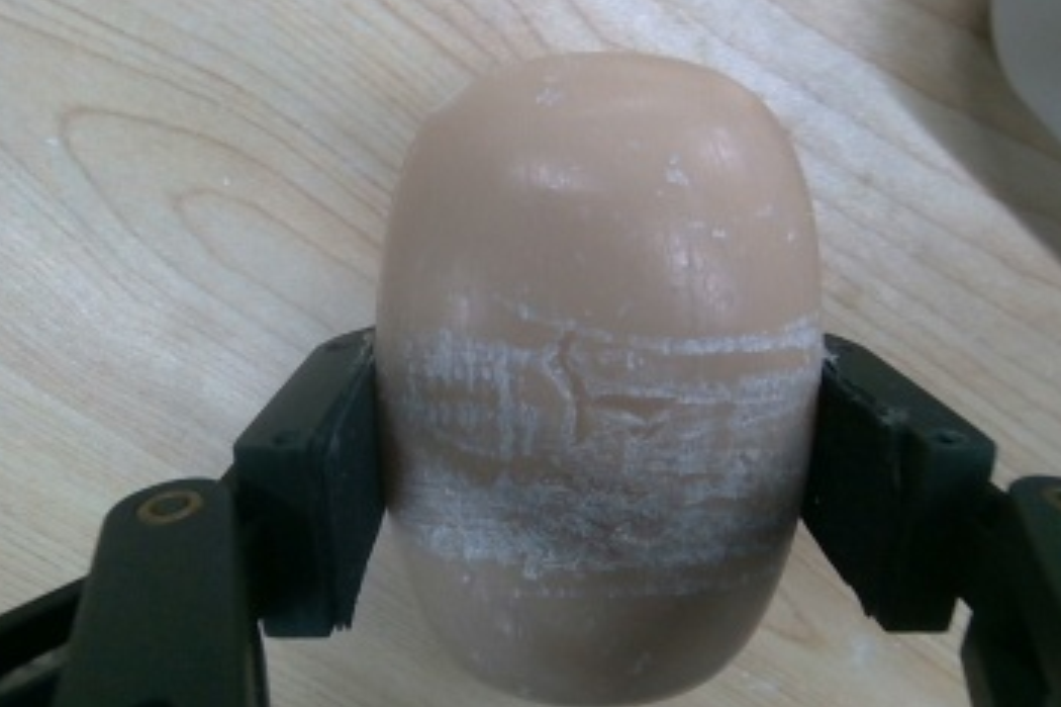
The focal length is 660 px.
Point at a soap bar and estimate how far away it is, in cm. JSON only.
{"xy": [598, 350], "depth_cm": 7.1}
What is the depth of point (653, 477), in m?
0.075
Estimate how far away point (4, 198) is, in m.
0.114
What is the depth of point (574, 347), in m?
0.071
